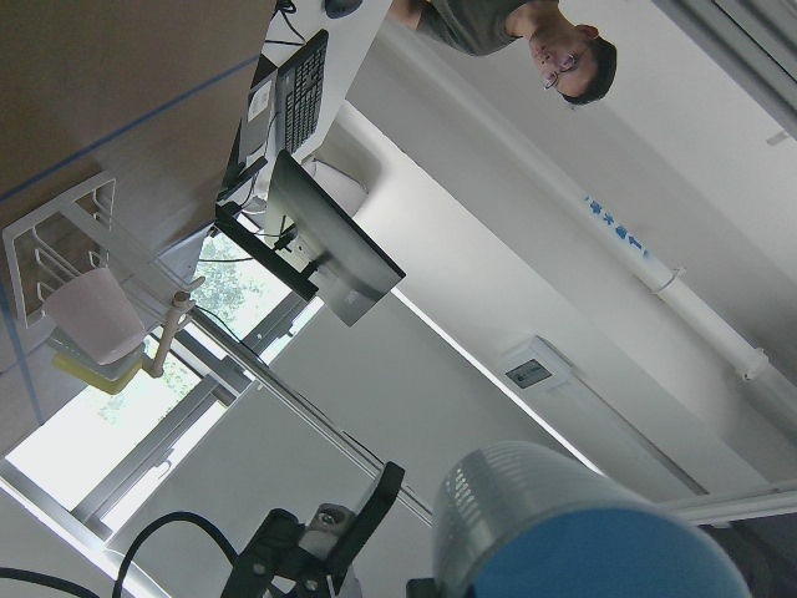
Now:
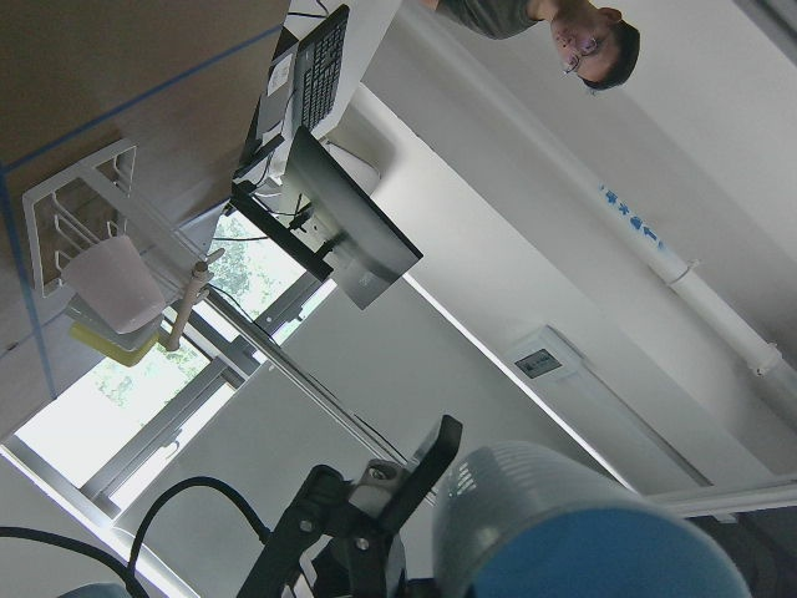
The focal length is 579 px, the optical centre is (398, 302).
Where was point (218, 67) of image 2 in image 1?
[196, 99]
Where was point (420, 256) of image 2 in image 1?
[403, 275]
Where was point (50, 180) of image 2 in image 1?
[30, 215]
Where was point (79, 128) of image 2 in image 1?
[57, 165]
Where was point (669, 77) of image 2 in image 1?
[649, 89]
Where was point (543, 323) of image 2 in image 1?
[532, 333]
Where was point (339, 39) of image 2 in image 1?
[319, 62]
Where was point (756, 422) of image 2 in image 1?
[746, 428]
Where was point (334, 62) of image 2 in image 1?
[315, 85]
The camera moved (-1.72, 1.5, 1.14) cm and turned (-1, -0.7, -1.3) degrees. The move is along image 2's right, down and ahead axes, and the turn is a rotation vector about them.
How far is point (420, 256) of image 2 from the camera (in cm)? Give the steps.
Same point in image 1: (403, 275)
Lens distortion: small
Corrected for the turn = (403, 275) rotated by (1, 0.7, 1.3) degrees = (411, 265)
Parallax in x = 411 − 420 = -9 px, too small to triangulate
Depth ≈ 103.0 cm
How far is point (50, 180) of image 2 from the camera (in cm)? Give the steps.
Same point in image 1: (30, 215)
Lens distortion: small
Corrected for the turn = (30, 215) rotated by (1, 0.7, 1.3) degrees = (41, 197)
Parallax in y = 197 − 180 = 17 px
Pixels from centre = 197 − 302 = -105 px
Depth = (focal length × move down − pixels from centre × move ahead) ÷ parallax = (579 × 1.5 − (-105) × 1.14) ÷ 17 = (868.5 − (-119.7)) ÷ 17 = 988.2 ÷ 17 = 58.1 cm
